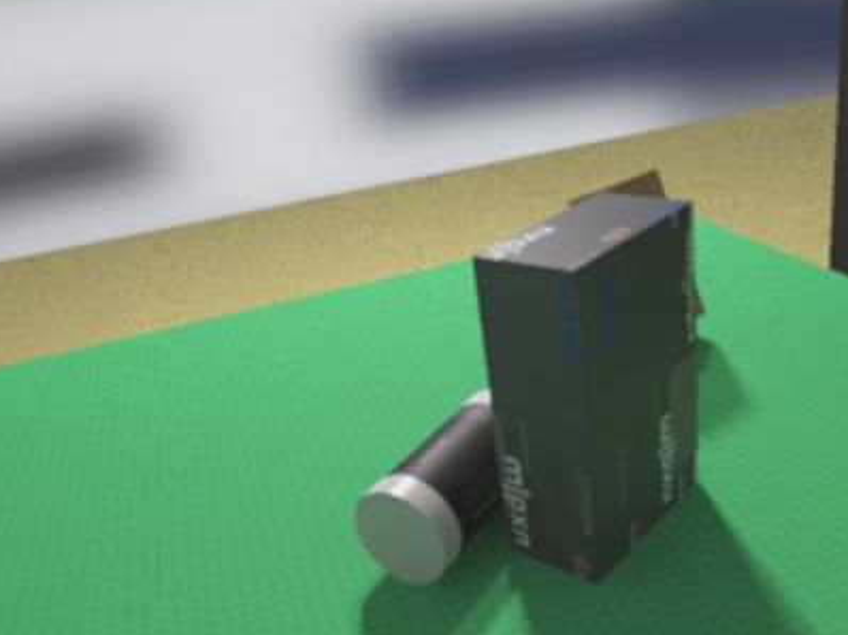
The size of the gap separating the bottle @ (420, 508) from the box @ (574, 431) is 0.9 cm.
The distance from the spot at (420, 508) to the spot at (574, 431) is 8.4 cm.
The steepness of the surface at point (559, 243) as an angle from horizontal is 0°.
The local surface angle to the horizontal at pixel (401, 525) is 90°.
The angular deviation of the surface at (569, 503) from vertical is 0°.
